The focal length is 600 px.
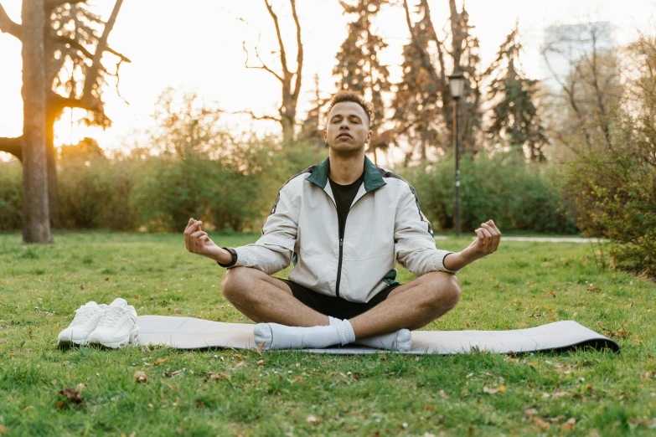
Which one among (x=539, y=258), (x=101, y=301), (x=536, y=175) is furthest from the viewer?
(x=536, y=175)

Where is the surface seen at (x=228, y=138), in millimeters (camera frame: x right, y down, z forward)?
(-3129, -2511, 18922)

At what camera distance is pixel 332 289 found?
12.9 ft

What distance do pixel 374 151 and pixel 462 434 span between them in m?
25.0

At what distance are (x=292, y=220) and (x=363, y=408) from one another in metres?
1.73

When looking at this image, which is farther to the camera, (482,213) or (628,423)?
(482,213)

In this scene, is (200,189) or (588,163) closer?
(588,163)

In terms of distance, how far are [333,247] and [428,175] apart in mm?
16357

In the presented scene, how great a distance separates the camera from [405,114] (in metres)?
24.1

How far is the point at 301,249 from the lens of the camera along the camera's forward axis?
13.3 ft

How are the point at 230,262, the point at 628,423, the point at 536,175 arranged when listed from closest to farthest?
the point at 628,423 → the point at 230,262 → the point at 536,175

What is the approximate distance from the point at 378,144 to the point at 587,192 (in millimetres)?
17843

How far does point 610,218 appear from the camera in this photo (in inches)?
297

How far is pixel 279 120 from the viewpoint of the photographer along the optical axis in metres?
23.5

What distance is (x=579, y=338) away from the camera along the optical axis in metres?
3.66

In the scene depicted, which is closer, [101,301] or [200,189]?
[101,301]

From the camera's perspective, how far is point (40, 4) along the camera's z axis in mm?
12328

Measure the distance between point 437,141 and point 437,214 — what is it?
24.7 ft

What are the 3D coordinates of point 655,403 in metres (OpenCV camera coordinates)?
(1.43, 0.80, 2.62)

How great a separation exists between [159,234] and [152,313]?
505 inches

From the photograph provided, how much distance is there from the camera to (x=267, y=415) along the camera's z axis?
101 inches

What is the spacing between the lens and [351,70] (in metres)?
25.0

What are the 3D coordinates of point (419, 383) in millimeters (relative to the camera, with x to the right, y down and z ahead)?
(455, 821, 3006)
